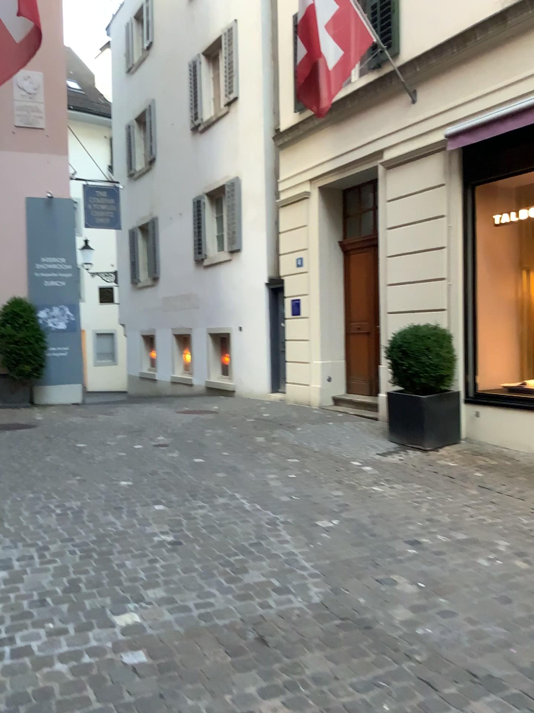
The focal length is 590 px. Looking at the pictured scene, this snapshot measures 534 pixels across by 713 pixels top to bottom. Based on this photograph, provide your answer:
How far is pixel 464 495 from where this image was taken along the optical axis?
493 centimetres

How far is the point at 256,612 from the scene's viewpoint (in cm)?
276

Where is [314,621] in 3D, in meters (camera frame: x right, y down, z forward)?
(0.22, 1.24, 2.70)

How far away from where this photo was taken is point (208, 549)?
3.52 metres

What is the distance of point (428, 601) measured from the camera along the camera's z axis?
2955 mm

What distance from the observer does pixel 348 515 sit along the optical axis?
429cm

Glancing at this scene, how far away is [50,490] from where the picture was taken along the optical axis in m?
4.61

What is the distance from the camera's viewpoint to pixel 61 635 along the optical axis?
8.11 ft

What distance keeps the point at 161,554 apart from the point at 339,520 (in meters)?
1.35

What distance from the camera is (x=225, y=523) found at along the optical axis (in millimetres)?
3980

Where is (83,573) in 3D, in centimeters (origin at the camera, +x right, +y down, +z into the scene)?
(-94, 116, 307)

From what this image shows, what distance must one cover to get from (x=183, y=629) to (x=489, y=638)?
1.35m

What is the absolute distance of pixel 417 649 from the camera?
250 centimetres

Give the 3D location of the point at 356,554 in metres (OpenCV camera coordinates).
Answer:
(0.54, 1.23, 3.55)
